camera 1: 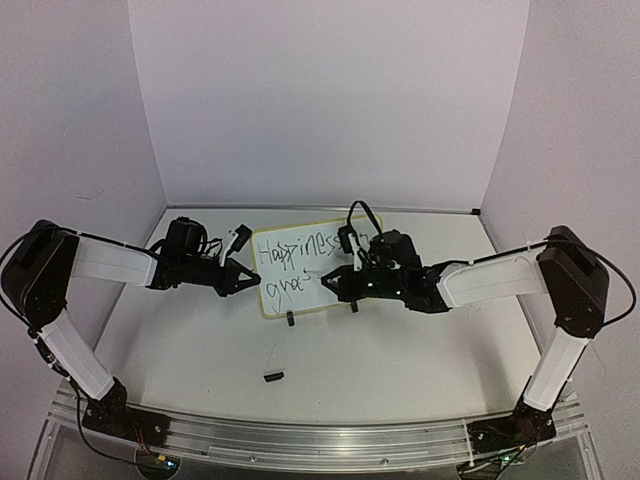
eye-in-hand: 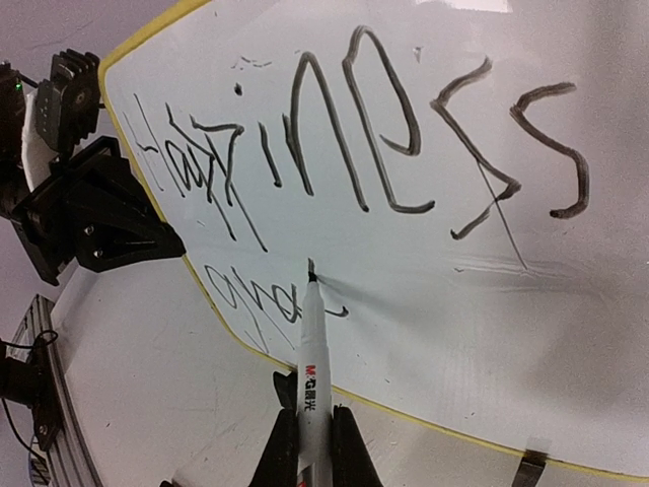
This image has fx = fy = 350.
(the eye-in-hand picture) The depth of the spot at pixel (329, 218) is 11.2 cm.
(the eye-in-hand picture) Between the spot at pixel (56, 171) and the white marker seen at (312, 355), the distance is 20.0 cm.
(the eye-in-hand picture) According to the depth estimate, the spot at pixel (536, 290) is 8.2 cm from the camera.
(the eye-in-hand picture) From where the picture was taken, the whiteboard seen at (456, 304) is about 10.2 cm away.
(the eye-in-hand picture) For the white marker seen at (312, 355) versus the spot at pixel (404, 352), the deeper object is the spot at pixel (404, 352).
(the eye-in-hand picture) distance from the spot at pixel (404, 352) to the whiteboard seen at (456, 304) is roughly 4.3 cm
